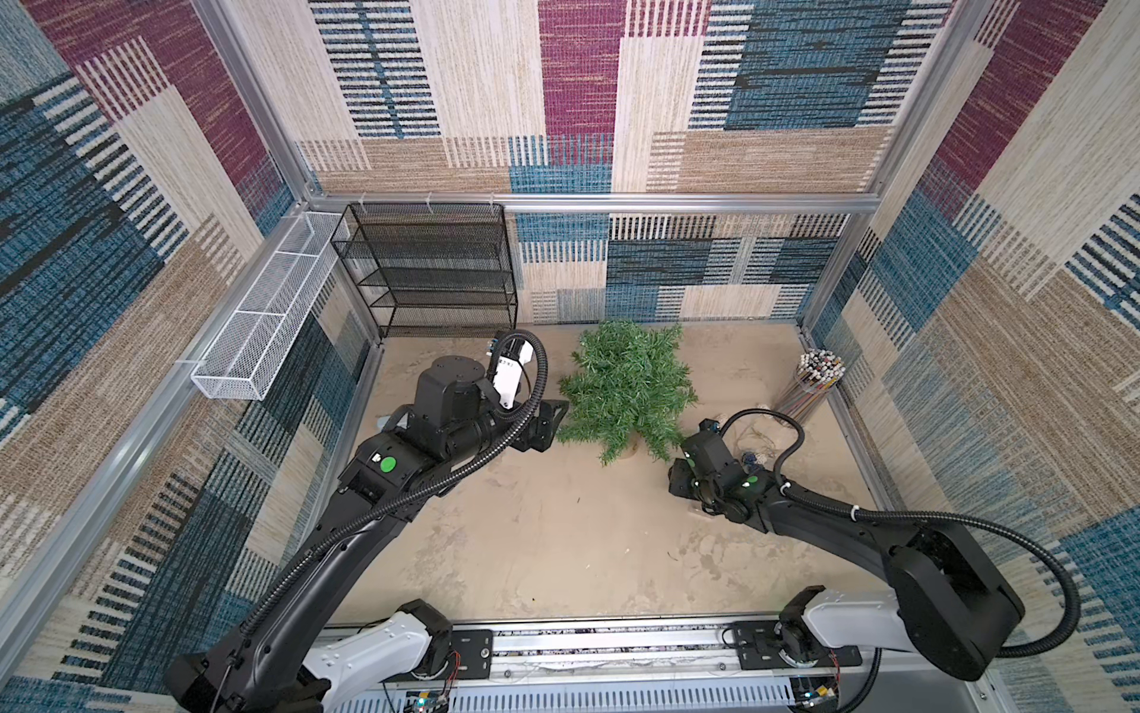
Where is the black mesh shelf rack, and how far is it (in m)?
(407, 262), 1.105 m
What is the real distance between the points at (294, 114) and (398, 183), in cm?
20.2
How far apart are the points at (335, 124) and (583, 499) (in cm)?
86.5
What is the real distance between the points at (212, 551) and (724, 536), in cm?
87.8
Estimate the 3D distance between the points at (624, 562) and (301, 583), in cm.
58.4
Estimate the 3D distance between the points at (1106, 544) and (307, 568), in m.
0.927
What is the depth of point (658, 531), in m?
0.882
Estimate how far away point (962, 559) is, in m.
0.444
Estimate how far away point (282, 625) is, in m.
0.386
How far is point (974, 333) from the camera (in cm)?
74.5
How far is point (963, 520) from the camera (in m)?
0.444
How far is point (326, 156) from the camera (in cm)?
89.4
